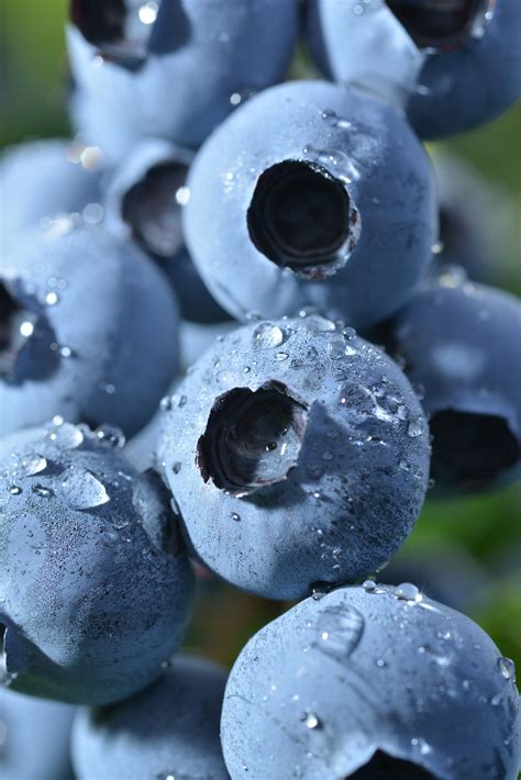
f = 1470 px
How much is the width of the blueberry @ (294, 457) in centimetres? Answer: about 1.4 centimetres
